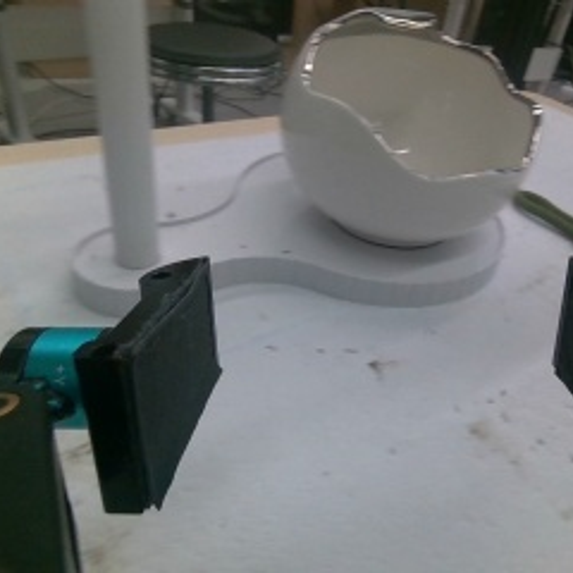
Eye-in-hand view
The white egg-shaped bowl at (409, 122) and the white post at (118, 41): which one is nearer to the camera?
the white post
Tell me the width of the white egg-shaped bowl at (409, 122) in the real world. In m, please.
I'd estimate 0.124 m.
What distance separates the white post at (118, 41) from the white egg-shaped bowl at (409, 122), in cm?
I'd say 19.0 cm.
